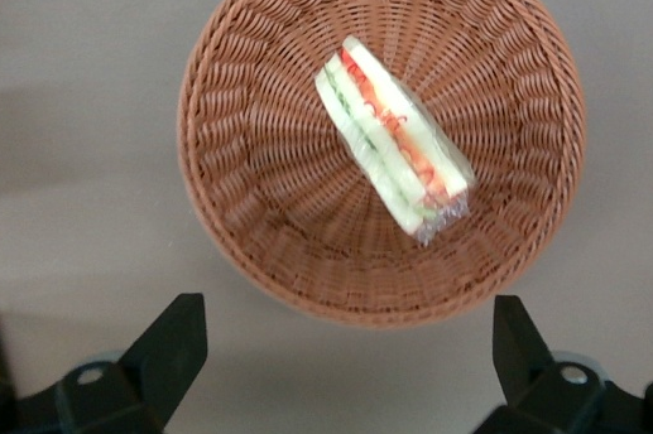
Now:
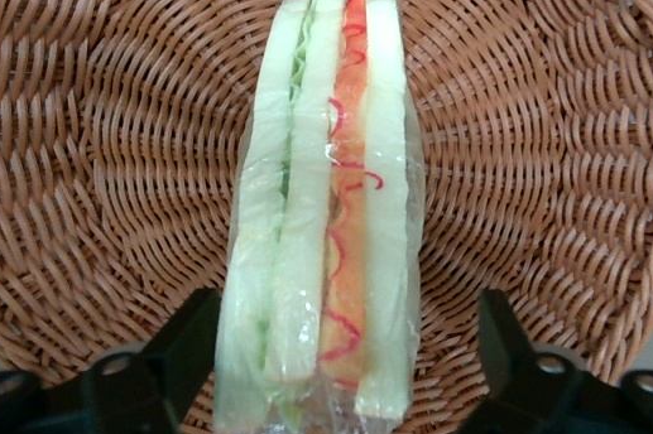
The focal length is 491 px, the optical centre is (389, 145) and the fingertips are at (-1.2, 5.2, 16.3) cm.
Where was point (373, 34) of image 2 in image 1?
[361, 64]
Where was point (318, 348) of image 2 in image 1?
[422, 185]
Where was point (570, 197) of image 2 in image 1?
[509, 63]
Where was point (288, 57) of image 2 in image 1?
[335, 100]
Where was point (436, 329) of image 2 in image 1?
[497, 174]
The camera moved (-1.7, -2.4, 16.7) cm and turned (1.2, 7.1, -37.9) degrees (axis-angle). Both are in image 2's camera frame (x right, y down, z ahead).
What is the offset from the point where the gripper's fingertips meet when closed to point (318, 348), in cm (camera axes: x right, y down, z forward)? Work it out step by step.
In image 1: (422, 185)
Lens distortion: small
With the camera's turn undone = (422, 185) rotated by (-1.2, -7.1, 37.9) degrees = (330, 187)
Shift in y = 187 - 348 = -161 px
Pixels from centre = 187 - 145 = 42 px
Depth = (focal length * move down - pixels from centre * move ahead) / shift = (491 * (-2.4) - 42 * 16.7) / (-161) = (-1178.4 - 701.4) / (-161) = -1879.8 / (-161) = 11.7 cm
Right of the camera = (x - centre x) * depth / focal length = (318 - 389) * 11.7 / 491 = -1.7 cm
Down from the camera = (y - centre y) * depth / focal length = (348 - 145) * 11.7 / 491 = 4.8 cm
From the fingertips = (right, down, depth) - fingertips = (-1.7, 4.8, 11.7) - (-1.2, 5.2, 16.3) = (-0.5, -0.4, -4.6) cm
Between the fingers? maybe
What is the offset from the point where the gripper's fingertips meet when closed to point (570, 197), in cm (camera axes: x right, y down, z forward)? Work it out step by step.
In image 1: (509, 63)
Lens distortion: small
With the camera's turn undone = (509, 63) rotated by (-1.2, -7.1, 37.9) degrees = (471, 144)
Shift in x = 471 - 570 = -99 px
Pixels from centre = 471 - 389 = 82 px
Depth = (focal length * move right - pixels from centre * move ahead) / shift = (491 * (-1.7) - 82 * 16.7) / (-99) = (-834.7 - 1369.4) / (-99) = -2204.1 / (-99) = 22.3 cm
Right of the camera = (x - centre x) * depth / focal length = (570 - 389) * 22.3 / 491 = 8.2 cm
Down from the camera = (y - centre y) * depth / focal length = (197 - 145) * 22.3 / 491 = 2.4 cm
From the fingertips = (right, down, depth) - fingertips = (8.2, 2.4, 22.3) - (-1.2, 5.2, 16.3) = (9.4, -2.8, 6.0) cm
Between the fingers? no
